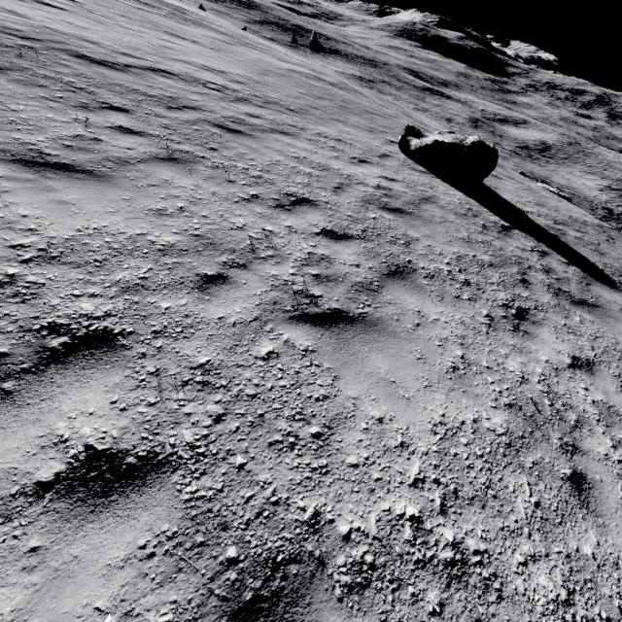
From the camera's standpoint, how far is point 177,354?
2617 millimetres

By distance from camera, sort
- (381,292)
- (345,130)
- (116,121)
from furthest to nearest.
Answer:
(345,130) → (116,121) → (381,292)

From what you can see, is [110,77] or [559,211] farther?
[559,211]

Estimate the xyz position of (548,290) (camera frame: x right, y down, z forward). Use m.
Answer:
(4.68, -0.41, 6.12)

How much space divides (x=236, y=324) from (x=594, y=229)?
14.1 metres

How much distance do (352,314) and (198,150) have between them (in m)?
4.49

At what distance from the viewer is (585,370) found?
4414mm

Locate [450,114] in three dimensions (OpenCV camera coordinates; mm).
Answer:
(33493, -47263, 74688)

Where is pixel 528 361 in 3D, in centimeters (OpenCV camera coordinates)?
(289, 67, 414)

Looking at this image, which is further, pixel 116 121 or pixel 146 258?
pixel 116 121

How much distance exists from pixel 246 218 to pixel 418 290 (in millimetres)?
2727

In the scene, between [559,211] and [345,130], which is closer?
[345,130]

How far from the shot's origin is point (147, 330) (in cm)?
269

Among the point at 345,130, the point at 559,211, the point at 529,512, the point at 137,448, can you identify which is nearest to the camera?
the point at 137,448

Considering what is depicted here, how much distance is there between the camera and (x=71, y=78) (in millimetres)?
6383

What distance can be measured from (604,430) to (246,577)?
420 cm

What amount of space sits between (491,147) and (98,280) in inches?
438

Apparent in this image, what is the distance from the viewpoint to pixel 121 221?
3641 mm

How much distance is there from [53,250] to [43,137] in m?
2.78

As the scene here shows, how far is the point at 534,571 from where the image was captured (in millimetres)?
2236

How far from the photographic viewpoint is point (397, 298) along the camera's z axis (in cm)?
424

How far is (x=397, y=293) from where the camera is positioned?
433 centimetres

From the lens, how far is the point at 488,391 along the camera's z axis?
136 inches
